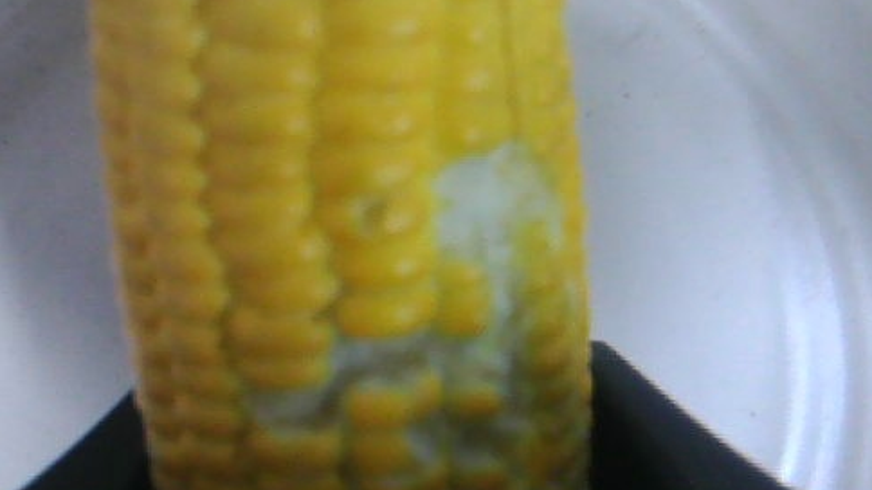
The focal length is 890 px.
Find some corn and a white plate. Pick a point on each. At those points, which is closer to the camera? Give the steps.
Corn: at (336, 103), depth ≈ 7.7 cm
White plate: at (775, 42), depth ≈ 12.5 cm
Depths: 7.7 < 12.5
Answer: corn
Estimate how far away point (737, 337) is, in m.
0.14
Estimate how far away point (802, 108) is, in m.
0.13
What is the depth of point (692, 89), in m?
0.13
